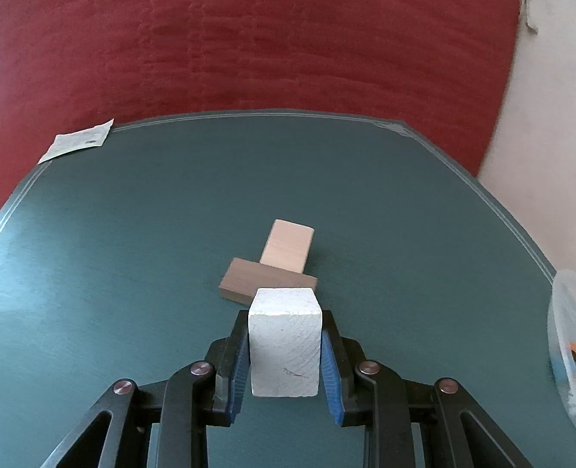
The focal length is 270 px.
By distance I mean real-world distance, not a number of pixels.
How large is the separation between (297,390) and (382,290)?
0.383 feet

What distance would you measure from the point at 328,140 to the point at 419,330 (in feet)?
1.025

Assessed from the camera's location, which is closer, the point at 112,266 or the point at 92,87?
the point at 112,266

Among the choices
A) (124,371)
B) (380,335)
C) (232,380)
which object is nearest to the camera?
(232,380)

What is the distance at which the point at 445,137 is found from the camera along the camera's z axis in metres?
0.697

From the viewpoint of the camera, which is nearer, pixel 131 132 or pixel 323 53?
pixel 131 132

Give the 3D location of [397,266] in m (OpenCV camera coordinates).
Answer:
(0.093, 0.027, 0.211)

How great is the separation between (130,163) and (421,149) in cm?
45.8

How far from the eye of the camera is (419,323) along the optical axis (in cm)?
16.9

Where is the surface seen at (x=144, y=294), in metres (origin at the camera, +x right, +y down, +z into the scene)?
(-0.100, 0.041, 0.162)

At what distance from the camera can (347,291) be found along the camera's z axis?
7.34 inches

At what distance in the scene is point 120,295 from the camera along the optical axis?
15.8 cm

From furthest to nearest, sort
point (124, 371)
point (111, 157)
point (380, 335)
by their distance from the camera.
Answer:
1. point (111, 157)
2. point (380, 335)
3. point (124, 371)

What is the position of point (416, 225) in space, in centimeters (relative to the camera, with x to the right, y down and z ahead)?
(13.5, -1.0, 25.7)

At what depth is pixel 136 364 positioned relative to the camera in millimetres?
126

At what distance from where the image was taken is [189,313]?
0.520 feet

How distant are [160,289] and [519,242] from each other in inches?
16.34

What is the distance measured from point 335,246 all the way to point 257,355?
5.79 inches

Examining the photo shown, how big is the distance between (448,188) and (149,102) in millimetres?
555

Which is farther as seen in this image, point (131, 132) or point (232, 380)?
point (131, 132)

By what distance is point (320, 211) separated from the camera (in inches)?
10.27

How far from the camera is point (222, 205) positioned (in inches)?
9.43

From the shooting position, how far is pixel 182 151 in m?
0.309
